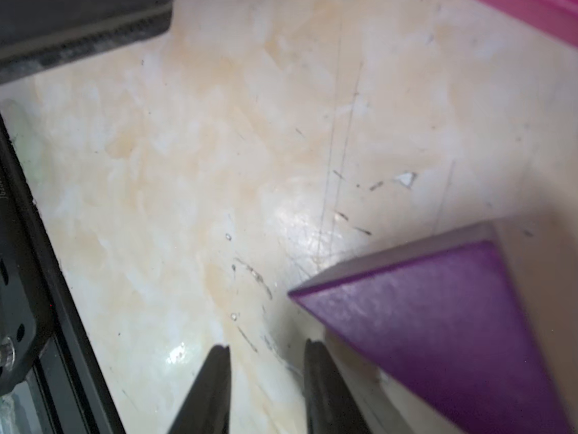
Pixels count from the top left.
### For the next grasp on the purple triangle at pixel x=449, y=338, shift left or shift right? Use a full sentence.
For alignment with the purple triangle at pixel x=449, y=338, the direction of travel is right.

